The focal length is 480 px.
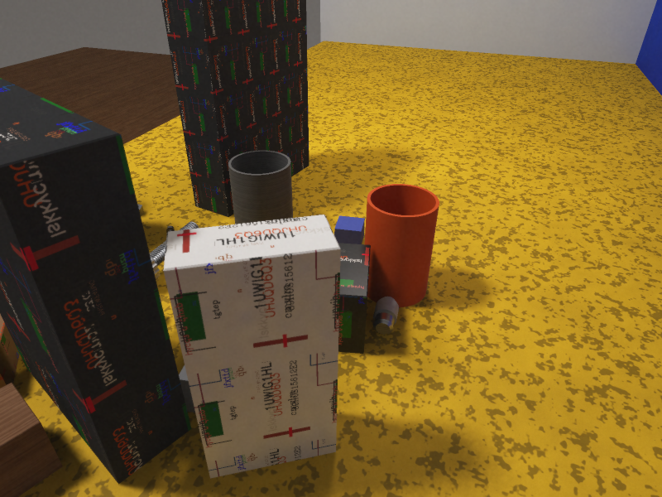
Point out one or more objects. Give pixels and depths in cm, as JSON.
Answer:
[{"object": "plug", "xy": [385, 315], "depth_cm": 42.9}, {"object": "box", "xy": [259, 337], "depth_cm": 26.3}, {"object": "mug", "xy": [400, 241], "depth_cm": 42.7}]

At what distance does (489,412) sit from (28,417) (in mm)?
319

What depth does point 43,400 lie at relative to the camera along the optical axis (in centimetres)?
37.2

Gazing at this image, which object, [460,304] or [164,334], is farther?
[460,304]

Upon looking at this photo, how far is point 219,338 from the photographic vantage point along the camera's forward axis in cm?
25.6

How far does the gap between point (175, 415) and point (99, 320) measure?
0.108 meters

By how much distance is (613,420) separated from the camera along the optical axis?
362 millimetres

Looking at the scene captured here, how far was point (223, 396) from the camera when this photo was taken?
0.921ft

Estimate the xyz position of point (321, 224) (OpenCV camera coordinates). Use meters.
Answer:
(-0.005, -0.013, 0.262)

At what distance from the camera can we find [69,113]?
253 mm

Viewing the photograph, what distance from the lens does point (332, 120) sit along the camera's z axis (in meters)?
0.935

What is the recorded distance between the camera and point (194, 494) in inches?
12.24

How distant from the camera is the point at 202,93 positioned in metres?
0.535

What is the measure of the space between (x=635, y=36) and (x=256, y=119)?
4.162ft

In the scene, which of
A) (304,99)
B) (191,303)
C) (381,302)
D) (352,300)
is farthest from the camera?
(304,99)

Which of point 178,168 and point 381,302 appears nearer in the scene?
point 381,302

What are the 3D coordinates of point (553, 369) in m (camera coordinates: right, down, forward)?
(0.187, 0.101, 0.404)

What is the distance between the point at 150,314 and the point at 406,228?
8.94 inches
